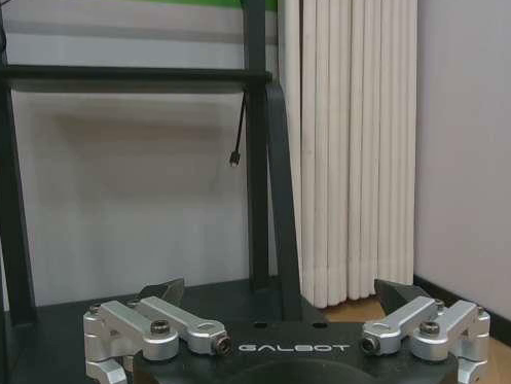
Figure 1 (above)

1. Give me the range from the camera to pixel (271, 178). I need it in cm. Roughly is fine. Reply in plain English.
I'd say 79 cm.
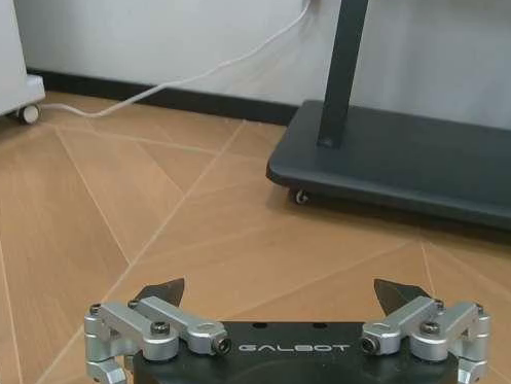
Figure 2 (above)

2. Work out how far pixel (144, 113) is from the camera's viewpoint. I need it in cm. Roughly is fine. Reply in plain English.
Maybe 105 cm.
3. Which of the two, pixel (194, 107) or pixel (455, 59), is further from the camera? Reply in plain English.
pixel (194, 107)
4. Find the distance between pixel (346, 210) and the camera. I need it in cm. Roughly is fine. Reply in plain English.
It's roughly 69 cm from the lens.
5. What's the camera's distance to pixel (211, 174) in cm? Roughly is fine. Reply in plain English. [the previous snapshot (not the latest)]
Estimated at 104 cm.
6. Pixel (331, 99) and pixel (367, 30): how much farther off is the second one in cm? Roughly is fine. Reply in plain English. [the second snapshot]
Roughly 22 cm.
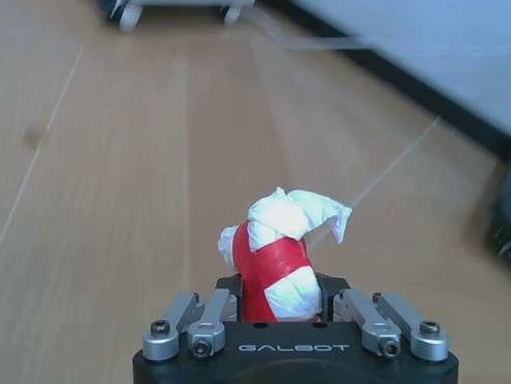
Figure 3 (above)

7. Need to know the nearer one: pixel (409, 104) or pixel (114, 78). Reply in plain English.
Pretty sure it's pixel (114, 78).
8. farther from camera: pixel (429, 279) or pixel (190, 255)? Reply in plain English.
The farther one is pixel (429, 279).
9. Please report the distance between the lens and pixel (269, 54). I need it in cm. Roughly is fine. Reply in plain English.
81 cm from the camera.
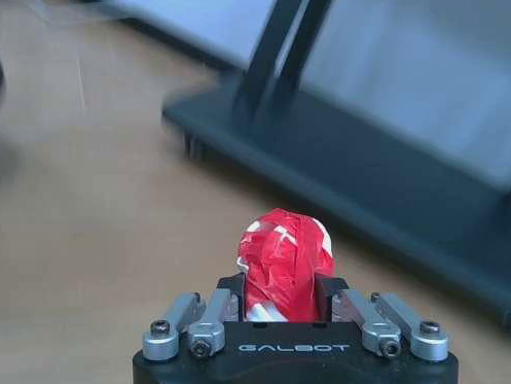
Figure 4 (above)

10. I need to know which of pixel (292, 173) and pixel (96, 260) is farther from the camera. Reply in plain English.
Pixel (292, 173) is farther.
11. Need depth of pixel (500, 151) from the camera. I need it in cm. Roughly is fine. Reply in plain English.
I'd estimate 87 cm.
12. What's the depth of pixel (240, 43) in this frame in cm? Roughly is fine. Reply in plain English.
Maybe 98 cm.
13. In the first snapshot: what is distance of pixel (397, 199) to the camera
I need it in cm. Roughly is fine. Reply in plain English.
I'd estimate 106 cm.
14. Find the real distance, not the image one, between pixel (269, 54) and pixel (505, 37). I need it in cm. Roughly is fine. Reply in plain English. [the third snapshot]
Around 47 cm, point to point.
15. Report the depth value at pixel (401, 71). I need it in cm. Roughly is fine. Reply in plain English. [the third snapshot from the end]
I'd say 93 cm.
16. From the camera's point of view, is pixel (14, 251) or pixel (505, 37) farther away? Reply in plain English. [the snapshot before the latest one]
I think pixel (505, 37).
